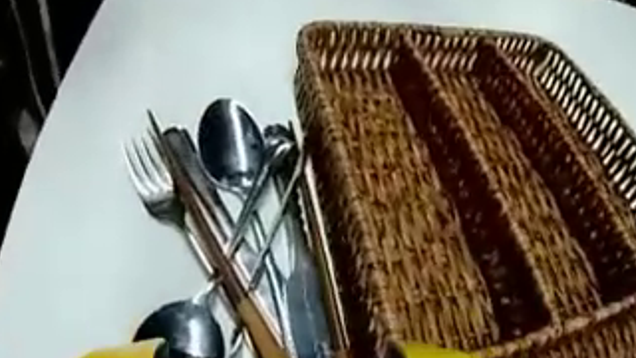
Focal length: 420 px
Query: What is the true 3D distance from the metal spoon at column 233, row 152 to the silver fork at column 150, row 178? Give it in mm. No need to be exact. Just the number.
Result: 56
